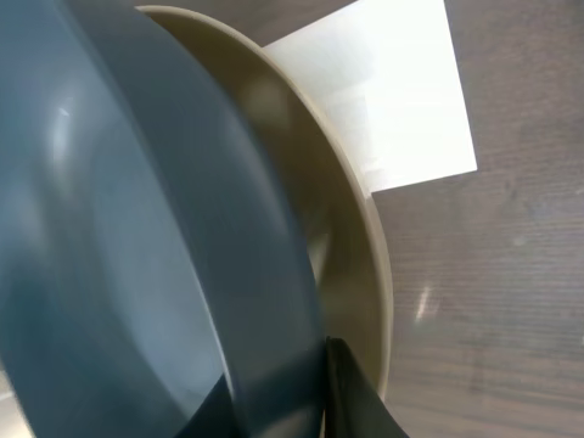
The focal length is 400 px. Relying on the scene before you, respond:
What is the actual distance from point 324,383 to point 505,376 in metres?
0.102

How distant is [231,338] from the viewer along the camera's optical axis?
0.065 m

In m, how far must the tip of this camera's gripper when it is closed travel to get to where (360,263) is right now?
0.075

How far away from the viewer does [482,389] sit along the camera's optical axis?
149 millimetres

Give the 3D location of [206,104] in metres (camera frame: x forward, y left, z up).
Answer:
(0.078, 0.017, 0.023)

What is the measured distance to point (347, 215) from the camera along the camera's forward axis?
0.534ft

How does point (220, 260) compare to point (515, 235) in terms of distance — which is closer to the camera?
point (220, 260)

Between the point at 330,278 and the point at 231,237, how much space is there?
0.104m

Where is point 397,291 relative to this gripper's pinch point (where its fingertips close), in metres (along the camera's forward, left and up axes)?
(0.065, -0.045, 0.005)

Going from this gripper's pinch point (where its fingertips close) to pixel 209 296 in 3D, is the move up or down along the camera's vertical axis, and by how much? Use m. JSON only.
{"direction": "up", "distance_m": 0.022}

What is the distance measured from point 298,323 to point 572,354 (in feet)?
0.367

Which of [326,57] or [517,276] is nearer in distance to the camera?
[517,276]

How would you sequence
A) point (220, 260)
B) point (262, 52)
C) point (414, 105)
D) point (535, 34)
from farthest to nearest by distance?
point (262, 52) > point (414, 105) > point (535, 34) > point (220, 260)

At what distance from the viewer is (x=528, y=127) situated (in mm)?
130

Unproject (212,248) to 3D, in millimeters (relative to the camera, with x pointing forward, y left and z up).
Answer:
(66, 13, -5)

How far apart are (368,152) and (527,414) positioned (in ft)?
0.367

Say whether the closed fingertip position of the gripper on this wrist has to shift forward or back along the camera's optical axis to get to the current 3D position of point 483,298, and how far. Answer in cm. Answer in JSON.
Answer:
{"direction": "forward", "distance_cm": 5.0}

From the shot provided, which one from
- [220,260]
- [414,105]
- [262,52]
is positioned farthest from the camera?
[262,52]

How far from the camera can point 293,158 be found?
0.172 m

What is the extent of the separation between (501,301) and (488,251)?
0.061 ft

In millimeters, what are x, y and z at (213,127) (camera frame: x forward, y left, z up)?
(77, 15, 18)

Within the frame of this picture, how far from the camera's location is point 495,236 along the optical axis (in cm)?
14.0

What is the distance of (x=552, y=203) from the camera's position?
130 millimetres

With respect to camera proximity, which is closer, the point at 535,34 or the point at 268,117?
the point at 535,34

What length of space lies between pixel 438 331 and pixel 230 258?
115 mm

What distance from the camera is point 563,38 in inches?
4.82

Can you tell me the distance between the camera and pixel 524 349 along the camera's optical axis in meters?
0.140
